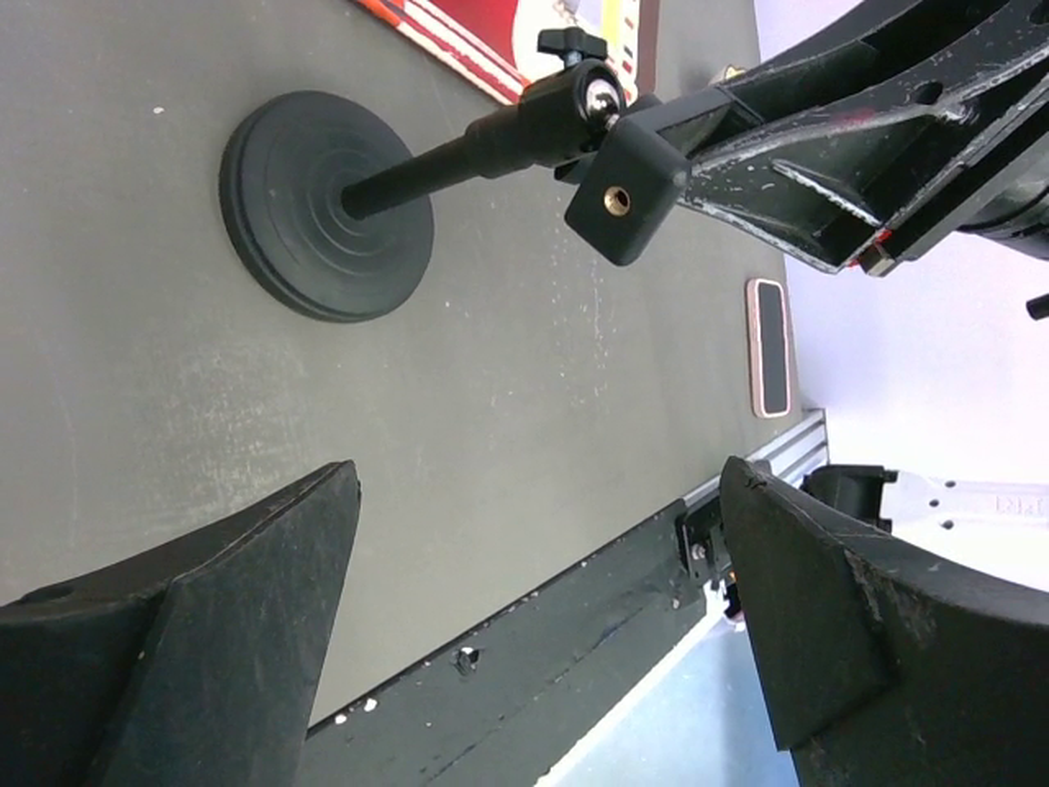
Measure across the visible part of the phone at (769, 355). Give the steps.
Physical size ≈ 15.5 cm
Edge pixels: (765, 278), (773, 418)
Size in the image = √((773 - 765)² + (418 - 278)²) = 140 px
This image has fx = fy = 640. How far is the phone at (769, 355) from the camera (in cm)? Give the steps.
Depth = focal length · physical size / size in the image = 640 · 15.5 / 140 = 70.9 cm
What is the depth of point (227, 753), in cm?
8.8
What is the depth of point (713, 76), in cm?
65.8
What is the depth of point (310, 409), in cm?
31.1
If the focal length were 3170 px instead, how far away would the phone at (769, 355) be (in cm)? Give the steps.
Depth = focal length · physical size / size in the image = 3170 · 15.5 / 140 = 351.0 cm
